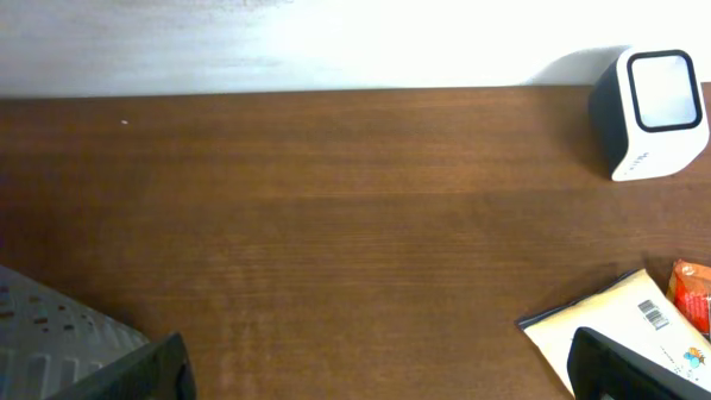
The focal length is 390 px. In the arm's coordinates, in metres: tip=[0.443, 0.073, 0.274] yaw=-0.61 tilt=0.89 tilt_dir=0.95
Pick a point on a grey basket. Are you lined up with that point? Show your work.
Grey basket: pixel (62, 339)
Where the gripper would land if lowered straight down: (376, 383)
Offset right in the image ≈ -0.180 m
Offset up in the image ≈ 0.016 m
Image right, in the arm's axes = (cos(yaw), sin(yaw)) = (cos(-0.61), sin(-0.61)) = (0.820, -0.573)
Image up, in the arm's axes = (-sin(yaw), cos(yaw)) = (0.573, 0.820)
Move = offset right × image right + offset up × image up = -0.180 × (0.820, -0.573) + 0.016 × (0.573, 0.820) = (-0.138, 0.116) m
New position = tip + move = (0.443, 0.073) + (-0.138, 0.116) = (0.305, 0.189) m
Length of the move = √((-0.138)² + 0.116²) = 0.180 m
Lined up (within 0.02 m)? 0.180 ≥ 0.02, so no
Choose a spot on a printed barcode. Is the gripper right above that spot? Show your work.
Printed barcode: pixel (648, 308)
Where the gripper would land if lowered straight down: (376, 383)
Offset right in the image ≈ 0.246 m
Offset up in the image ≈ 0.062 m
Image right, in the arm's axes = (cos(yaw), sin(yaw)) = (cos(-0.61), sin(-0.61)) = (0.820, -0.573)
Image up, in the arm's axes = (-sin(yaw), cos(yaw)) = (0.573, 0.820)
Move = offset right × image right + offset up × image up = 0.246 × (0.820, -0.573) + 0.062 × (0.573, 0.820) = (0.237, -0.090) m
New position = tip + move = (0.443, 0.073) + (0.237, -0.090) = (0.680, -0.017) m
Length of the move = √(0.237² + (-0.090)²) = 0.254 m
Lined up (within 0.02 m)? 0.254 ≥ 0.02, so no
